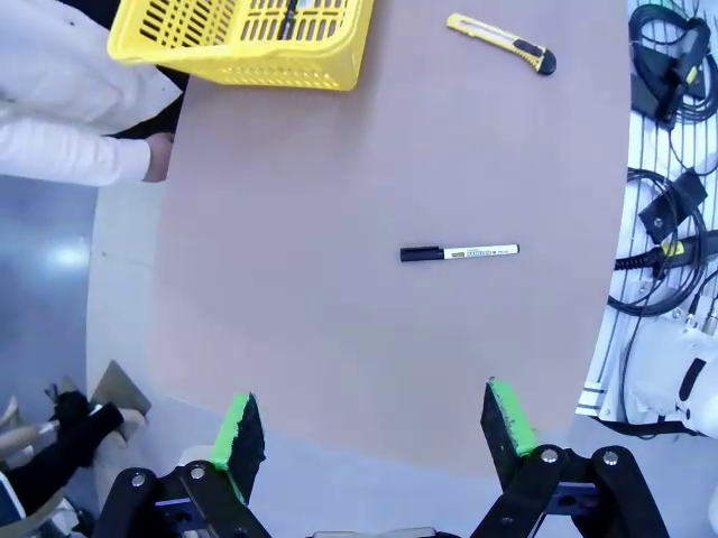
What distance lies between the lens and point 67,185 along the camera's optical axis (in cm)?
160.4

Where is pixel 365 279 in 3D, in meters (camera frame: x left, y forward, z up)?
(-0.009, 0.478, -0.008)

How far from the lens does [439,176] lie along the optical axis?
45.5cm

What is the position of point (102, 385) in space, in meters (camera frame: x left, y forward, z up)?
(1.214, 1.618, -0.534)

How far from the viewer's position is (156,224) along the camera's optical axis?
58.95 inches

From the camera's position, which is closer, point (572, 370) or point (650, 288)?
point (572, 370)

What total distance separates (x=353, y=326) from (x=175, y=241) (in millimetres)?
269

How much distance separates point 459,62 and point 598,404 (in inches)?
22.43

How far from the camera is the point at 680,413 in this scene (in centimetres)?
38.5

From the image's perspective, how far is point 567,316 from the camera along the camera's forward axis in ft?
1.447

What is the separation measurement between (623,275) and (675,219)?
0.137 metres

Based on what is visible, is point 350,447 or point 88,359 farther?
point 88,359

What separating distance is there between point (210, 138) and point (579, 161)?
470 millimetres

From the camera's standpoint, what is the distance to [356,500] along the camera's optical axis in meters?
1.423

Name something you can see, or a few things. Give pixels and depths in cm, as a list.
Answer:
- black cap [423, 254]: 45.5 cm
- thin black pen [290, 17]: 46.0 cm

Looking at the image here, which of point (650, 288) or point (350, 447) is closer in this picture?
point (350, 447)

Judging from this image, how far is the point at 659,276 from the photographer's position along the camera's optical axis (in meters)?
0.523

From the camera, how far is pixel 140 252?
1.520m
